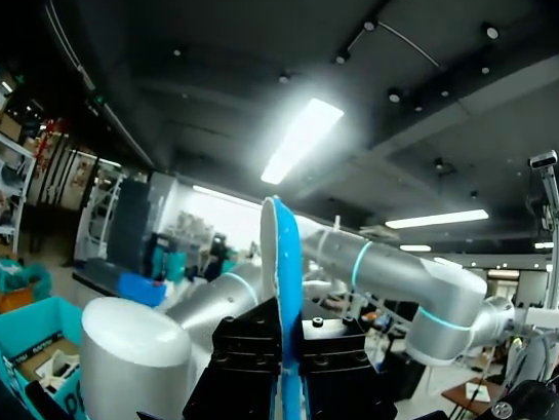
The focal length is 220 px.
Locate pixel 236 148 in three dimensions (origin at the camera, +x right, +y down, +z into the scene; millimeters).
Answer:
(-748, -1069, 3617)

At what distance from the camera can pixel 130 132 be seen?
316.4cm

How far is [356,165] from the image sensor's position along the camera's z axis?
286.2 centimetres

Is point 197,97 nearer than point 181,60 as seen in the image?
No

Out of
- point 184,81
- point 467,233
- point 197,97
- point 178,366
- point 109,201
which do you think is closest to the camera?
point 178,366

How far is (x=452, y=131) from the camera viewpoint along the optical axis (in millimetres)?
1732

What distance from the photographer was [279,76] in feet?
6.553

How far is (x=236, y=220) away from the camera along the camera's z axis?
4.893 metres

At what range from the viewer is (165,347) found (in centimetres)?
10.1

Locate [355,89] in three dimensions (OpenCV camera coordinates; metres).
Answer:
(0.754, -1.234, 1.873)

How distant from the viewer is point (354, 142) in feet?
8.702

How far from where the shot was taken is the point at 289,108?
2434 mm

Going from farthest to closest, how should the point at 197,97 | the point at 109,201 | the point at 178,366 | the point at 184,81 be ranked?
1. the point at 109,201
2. the point at 197,97
3. the point at 184,81
4. the point at 178,366

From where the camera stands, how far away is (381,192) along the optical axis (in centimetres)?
351.4

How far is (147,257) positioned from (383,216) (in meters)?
4.405

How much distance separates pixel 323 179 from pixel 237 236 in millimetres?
2437

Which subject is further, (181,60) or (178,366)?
(181,60)

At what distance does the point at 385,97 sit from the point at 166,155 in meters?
4.306

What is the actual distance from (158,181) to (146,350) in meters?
5.254

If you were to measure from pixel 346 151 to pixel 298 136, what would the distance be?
3.750ft

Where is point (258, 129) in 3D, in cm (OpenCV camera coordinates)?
(-30.1, -115.6, 298.4)

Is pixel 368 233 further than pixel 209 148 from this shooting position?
Yes

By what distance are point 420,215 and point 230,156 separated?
12.254 ft
